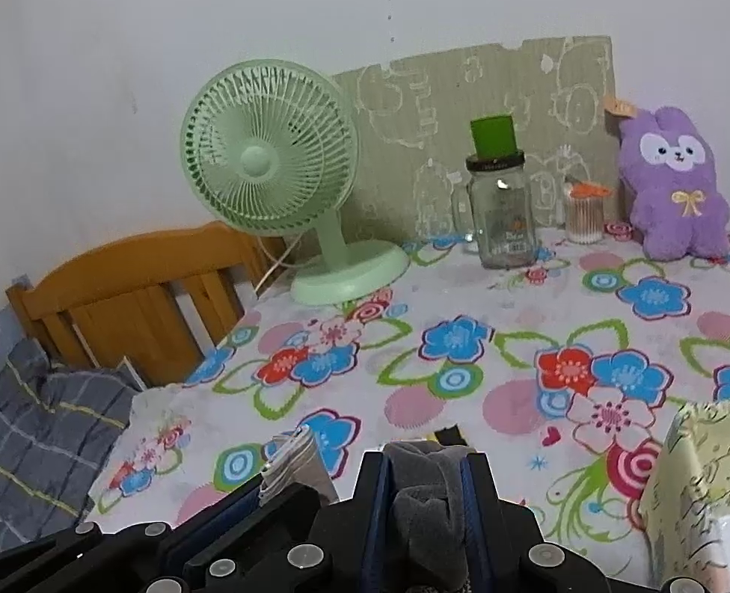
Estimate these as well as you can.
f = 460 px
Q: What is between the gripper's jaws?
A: a grey piece of soft fabric
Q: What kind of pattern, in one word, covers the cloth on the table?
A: floral
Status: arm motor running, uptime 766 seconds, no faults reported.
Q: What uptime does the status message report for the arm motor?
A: 766 seconds
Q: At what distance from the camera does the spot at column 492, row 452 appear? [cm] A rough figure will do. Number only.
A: 30
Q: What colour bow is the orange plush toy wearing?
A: The plush toy with the bow is purple, not orange, and its bow is yellow.
